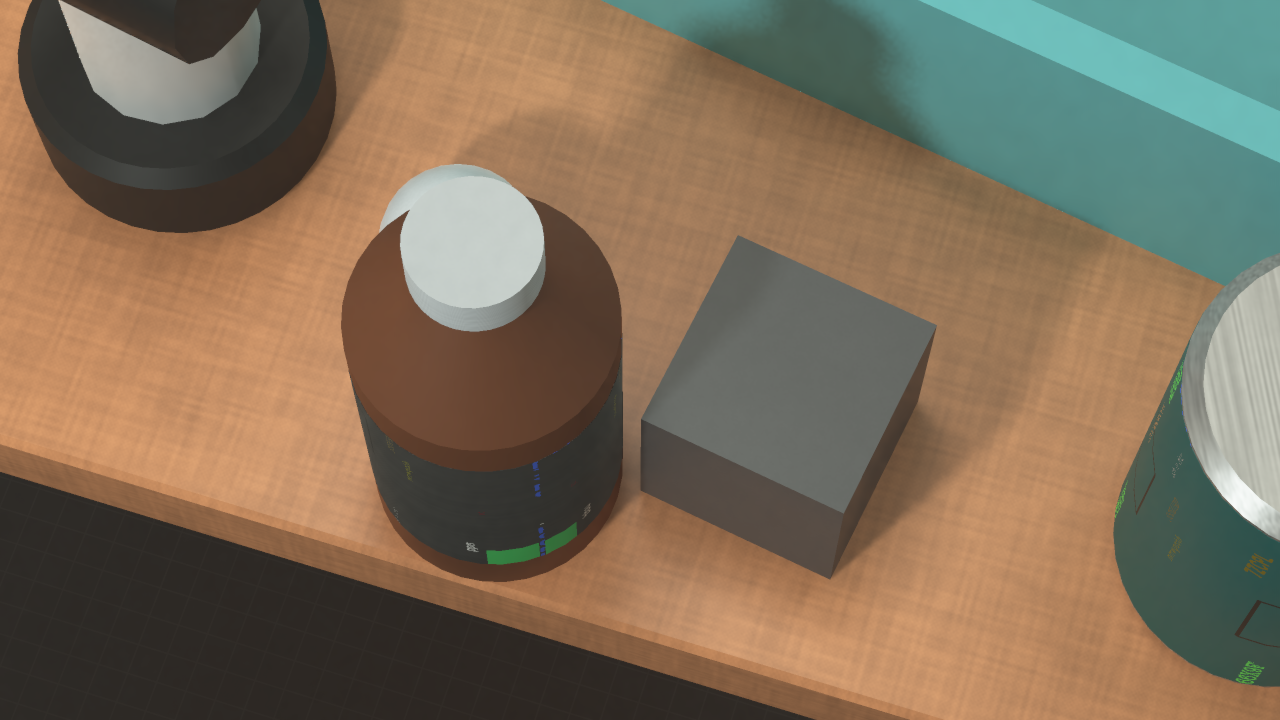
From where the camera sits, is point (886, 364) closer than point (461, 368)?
No

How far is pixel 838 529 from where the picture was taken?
0.726 m

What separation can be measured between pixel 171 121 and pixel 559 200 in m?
0.103

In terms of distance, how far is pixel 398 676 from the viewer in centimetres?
172.3

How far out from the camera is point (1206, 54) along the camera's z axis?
812 millimetres

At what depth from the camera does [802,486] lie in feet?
2.352

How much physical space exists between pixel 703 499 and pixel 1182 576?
0.119m

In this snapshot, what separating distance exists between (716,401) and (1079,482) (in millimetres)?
106

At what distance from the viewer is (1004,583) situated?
2.504ft

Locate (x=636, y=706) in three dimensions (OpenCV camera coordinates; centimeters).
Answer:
(-0.2, 19.3, 171.7)

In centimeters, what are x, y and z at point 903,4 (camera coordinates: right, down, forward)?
(6.3, -8.6, 74.3)

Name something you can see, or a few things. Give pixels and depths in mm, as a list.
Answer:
- cube [783,406]: 724 mm

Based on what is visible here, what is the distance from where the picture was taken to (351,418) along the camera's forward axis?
2.553 ft

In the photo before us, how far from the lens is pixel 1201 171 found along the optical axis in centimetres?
74.4

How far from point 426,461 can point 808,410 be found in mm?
95

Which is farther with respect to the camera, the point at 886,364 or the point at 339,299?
the point at 339,299

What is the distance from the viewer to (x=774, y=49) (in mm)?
797
